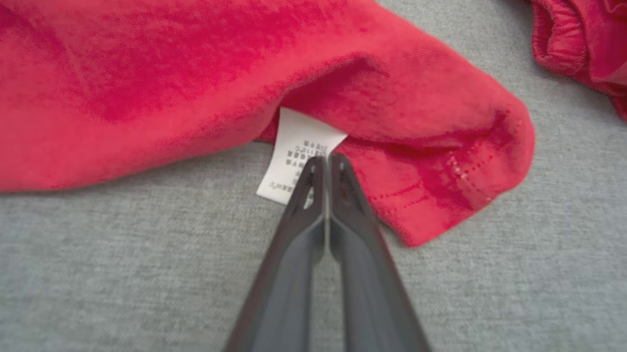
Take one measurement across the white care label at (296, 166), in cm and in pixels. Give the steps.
Actual size: about 3.0 cm
Edges: (284, 203), (314, 118)
Size in pixels = sqrt((314 - 284)^2 + (203 - 118)^2) = 90 px
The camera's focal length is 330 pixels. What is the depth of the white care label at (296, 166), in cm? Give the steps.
Distance = focal length * actual size / size in pixels = 330 * 3.0 / 90 = 11.0 cm
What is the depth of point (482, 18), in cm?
17.7
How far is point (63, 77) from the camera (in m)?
0.106
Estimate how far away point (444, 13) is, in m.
0.174
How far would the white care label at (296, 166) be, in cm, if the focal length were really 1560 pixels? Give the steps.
Distance = focal length * actual size / size in pixels = 1560 * 3.0 / 90 = 52.0 cm
